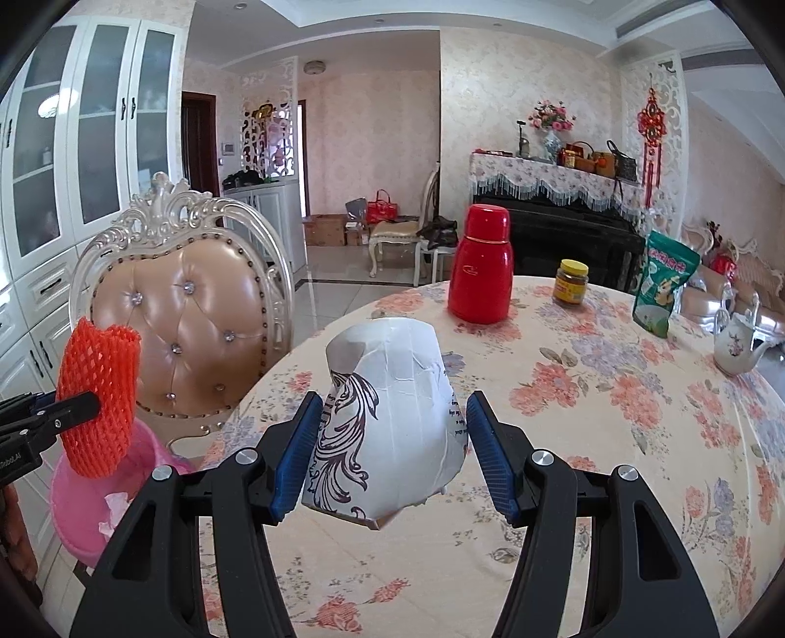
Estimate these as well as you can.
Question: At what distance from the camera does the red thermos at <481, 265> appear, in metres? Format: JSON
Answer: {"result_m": 0.565}

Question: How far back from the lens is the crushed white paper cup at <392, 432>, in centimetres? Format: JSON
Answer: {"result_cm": 8.4}

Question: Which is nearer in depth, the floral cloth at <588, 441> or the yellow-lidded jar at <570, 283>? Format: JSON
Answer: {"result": "floral cloth"}

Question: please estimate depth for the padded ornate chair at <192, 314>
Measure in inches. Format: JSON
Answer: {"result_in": 19.3}

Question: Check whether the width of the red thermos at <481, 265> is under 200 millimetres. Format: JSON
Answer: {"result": true}

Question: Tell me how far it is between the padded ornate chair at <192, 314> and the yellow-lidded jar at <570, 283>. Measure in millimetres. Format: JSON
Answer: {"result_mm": 847}

